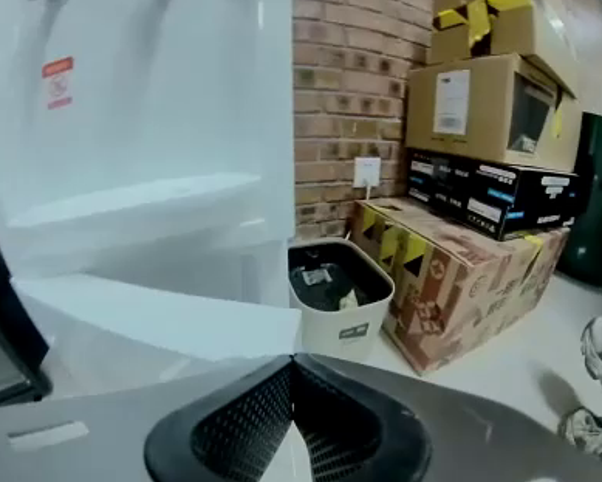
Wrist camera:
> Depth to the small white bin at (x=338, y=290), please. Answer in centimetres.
Approximately 53.2 centimetres.
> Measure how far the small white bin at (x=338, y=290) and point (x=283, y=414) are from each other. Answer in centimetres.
~45.0 centimetres
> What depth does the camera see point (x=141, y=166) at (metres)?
About 0.166 metres.
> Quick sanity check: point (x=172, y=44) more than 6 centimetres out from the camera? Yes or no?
yes
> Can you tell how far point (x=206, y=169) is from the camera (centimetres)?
Roughly 17.9 centimetres.
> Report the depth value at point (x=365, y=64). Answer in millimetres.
Point (x=365, y=64) sits about 541 millimetres away.
